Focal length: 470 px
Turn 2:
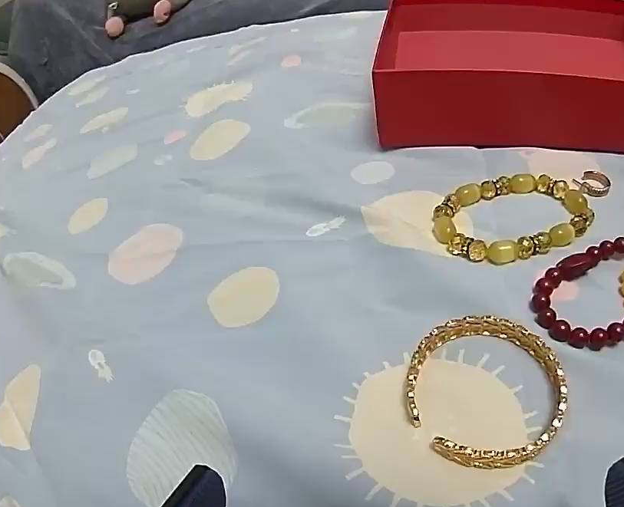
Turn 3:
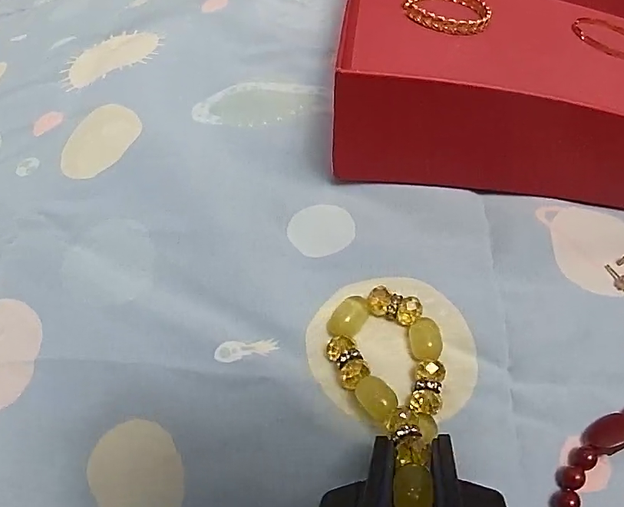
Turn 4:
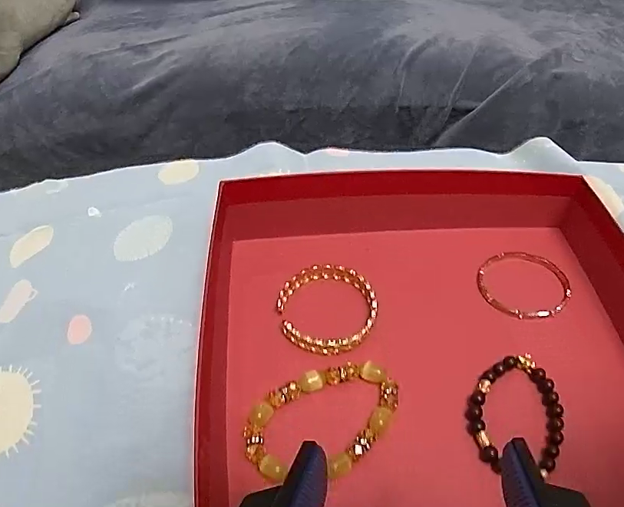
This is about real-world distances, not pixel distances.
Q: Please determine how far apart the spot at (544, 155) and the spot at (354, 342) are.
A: ~0.251 meters
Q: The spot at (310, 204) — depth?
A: The camera is 0.296 meters from the spot at (310, 204).
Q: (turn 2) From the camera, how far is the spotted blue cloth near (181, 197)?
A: Roughly 0.284 meters from the viewpoint.
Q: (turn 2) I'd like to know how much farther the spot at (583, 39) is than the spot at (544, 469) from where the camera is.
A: The spot at (583, 39) is farther by 0.256 meters.
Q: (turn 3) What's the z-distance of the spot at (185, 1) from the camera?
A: Estimated at 0.300 meters.
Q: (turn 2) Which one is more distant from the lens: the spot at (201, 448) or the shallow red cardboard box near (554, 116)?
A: Looks like the shallow red cardboard box near (554, 116).
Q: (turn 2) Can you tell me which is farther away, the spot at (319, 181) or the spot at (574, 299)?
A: It's the spot at (319, 181).
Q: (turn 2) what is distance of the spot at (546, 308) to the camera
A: Roughly 0.166 meters from the viewpoint.
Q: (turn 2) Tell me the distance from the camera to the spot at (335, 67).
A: Maybe 0.386 meters.
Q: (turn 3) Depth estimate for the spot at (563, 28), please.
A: Roughly 0.272 meters.
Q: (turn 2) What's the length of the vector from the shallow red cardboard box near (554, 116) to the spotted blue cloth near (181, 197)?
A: About 0.222 meters, straight-line.
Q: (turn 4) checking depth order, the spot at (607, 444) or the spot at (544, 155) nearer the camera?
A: That would be the spot at (607, 444).
